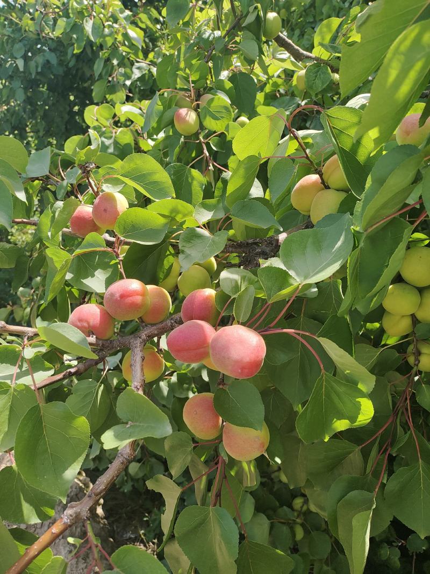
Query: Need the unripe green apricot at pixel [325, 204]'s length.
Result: Roughly 0.040 m at its longest.
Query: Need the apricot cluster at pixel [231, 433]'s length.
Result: Roughly 0.088 m at its longest.
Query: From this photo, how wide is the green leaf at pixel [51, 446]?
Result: roughly 0.074 m
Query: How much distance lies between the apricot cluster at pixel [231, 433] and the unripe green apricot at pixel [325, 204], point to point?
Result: Somewhere around 0.238 m.
